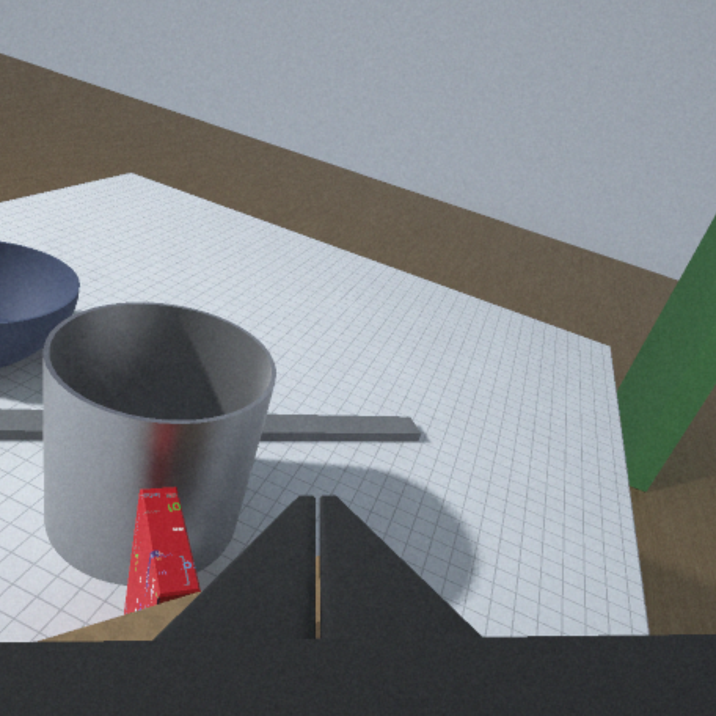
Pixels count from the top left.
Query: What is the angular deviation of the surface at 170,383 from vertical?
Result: About 2 degrees
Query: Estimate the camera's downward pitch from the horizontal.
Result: About 28 degrees
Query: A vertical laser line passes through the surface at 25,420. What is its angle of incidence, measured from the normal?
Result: About 0 degrees
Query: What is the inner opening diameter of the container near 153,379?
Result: About 9.6 cm
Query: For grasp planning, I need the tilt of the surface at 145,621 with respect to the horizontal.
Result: About 0 degrees
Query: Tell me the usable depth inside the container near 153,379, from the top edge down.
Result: About 9.3 cm
